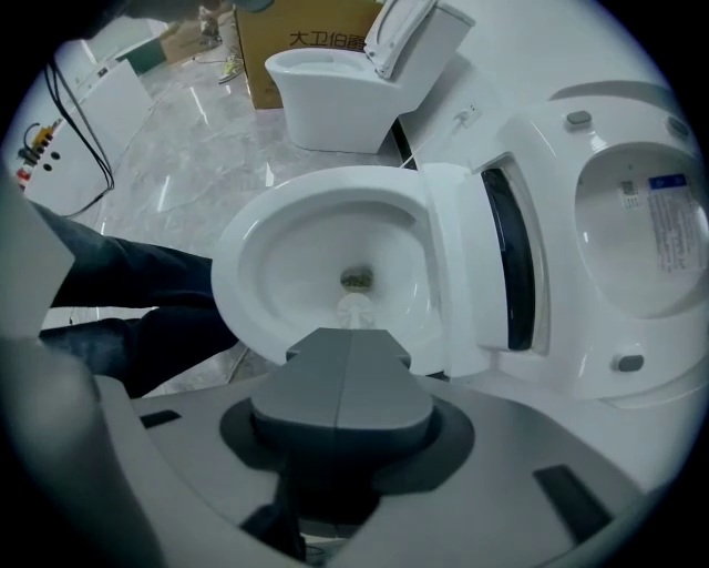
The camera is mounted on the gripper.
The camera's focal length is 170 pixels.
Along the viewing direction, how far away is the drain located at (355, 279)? 51.9 centimeters
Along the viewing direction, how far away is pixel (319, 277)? 43.1 centimeters
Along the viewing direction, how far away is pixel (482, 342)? 23.4 centimeters
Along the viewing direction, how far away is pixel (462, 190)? 24.1 centimeters
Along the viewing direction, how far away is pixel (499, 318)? 20.8 centimeters
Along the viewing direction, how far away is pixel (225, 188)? 58.3 centimeters
